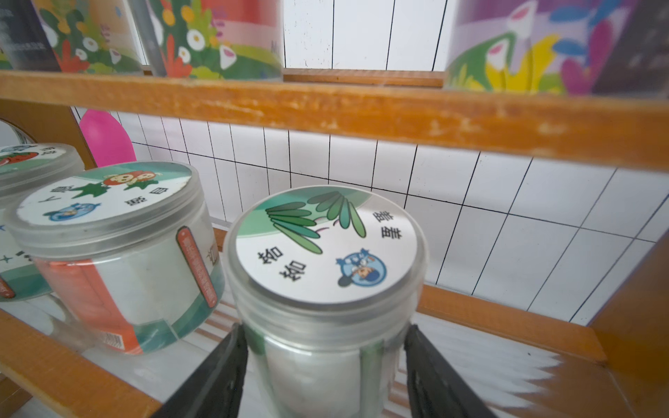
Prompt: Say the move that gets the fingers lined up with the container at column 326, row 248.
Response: 0.0 centimetres left, 3.3 centimetres up.

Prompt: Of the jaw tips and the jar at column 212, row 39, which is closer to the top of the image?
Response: The jar at column 212, row 39.

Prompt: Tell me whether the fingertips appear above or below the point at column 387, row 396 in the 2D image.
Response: Above.

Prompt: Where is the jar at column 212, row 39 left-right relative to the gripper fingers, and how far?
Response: 3.9 centimetres left.

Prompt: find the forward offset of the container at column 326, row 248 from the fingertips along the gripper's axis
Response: 1.4 centimetres.

